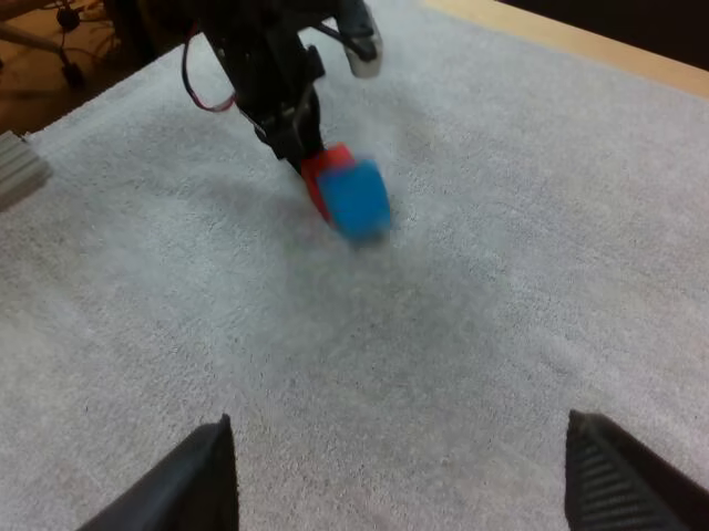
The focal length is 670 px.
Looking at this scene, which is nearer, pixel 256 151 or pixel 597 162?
pixel 597 162

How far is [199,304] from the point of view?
50.6cm

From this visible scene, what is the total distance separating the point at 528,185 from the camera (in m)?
0.538

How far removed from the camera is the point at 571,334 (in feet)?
1.468

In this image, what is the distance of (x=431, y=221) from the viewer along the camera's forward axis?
52.9 cm

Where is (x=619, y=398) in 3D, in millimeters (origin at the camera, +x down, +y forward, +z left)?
(75, 414, -157)

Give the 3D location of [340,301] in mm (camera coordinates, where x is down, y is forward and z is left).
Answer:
(19, 492, 16)

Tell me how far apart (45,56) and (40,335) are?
6.504 feet

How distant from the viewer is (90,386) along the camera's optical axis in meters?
0.472

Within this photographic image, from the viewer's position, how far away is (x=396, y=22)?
714 millimetres

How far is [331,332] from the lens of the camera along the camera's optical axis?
0.475 meters

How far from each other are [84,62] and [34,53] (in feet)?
0.704

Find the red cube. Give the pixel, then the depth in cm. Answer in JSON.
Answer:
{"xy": [324, 167], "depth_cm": 50.5}

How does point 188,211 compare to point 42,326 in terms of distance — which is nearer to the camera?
point 42,326

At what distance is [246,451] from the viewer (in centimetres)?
42.5

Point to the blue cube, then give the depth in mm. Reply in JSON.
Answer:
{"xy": [357, 198], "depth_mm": 485}

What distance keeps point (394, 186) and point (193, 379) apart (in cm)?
22.6

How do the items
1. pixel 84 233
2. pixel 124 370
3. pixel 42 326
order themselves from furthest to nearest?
pixel 84 233
pixel 42 326
pixel 124 370

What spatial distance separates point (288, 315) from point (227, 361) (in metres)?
0.054
